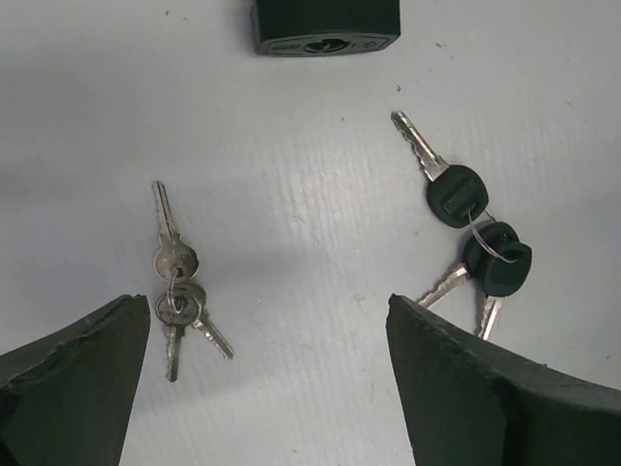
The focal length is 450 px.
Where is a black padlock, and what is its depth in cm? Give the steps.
Position in the image: (309, 13)
Endpoints: (252, 13), (398, 13)
Size in pixels = 398 - 252 = 146 px
Real size: about 5.6 cm
Depth = focal length * real size / size in pixels = 450 * 5.6 / 146 = 17.3 cm
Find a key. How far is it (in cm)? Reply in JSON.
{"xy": [456, 196], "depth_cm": 20.7}
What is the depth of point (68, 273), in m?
0.188
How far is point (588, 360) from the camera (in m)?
0.246
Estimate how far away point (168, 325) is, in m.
0.198
